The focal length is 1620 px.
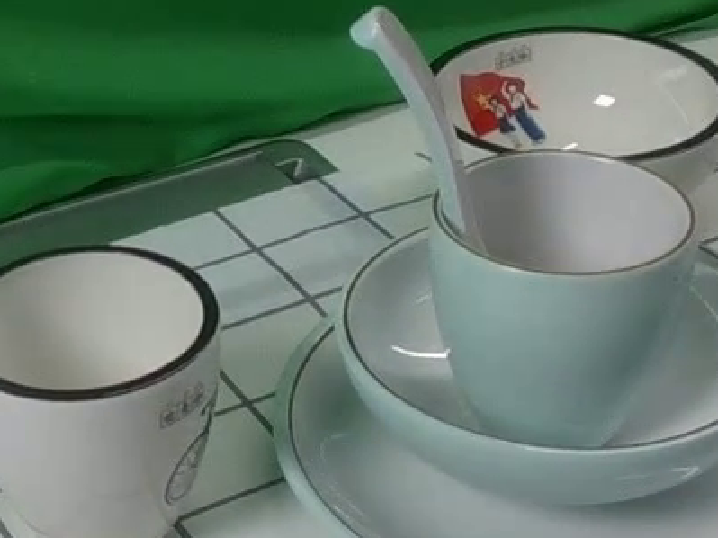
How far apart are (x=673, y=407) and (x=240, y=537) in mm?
132

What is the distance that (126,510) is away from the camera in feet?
1.493

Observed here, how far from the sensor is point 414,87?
460 millimetres

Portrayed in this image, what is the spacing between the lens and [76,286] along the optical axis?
0.479 meters

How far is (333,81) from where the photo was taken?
27.32 inches

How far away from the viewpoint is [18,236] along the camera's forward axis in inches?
24.85

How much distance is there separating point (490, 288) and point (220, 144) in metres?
0.252

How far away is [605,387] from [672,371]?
31mm

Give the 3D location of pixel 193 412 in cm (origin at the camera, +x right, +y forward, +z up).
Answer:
(-4.5, 44.5, -4.0)

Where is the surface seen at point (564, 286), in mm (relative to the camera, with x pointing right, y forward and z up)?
(54, 446, -5)

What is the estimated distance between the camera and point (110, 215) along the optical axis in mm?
645

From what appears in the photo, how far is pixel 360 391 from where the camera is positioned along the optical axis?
0.477 metres

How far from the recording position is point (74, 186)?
64.9 centimetres

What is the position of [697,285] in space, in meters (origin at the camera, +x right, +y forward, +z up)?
(0.104, 0.523, -0.005)

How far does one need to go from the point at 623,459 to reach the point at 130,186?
0.283m

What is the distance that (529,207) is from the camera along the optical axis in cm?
50.1

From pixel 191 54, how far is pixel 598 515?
268 mm

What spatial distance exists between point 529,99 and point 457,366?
0.664ft
